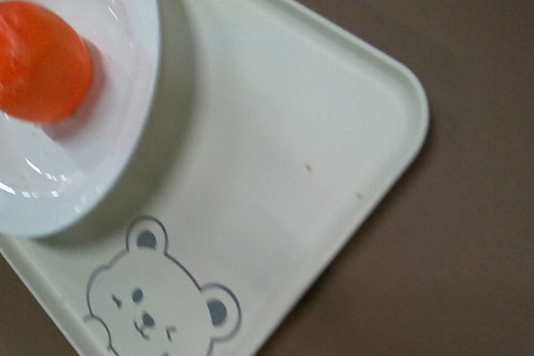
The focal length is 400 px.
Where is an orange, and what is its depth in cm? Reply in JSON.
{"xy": [29, 60], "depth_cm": 23.8}
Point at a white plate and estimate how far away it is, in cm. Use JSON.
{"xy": [29, 178], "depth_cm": 29.8}
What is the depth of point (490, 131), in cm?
18.8
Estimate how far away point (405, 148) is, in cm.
19.6
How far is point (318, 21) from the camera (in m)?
0.212
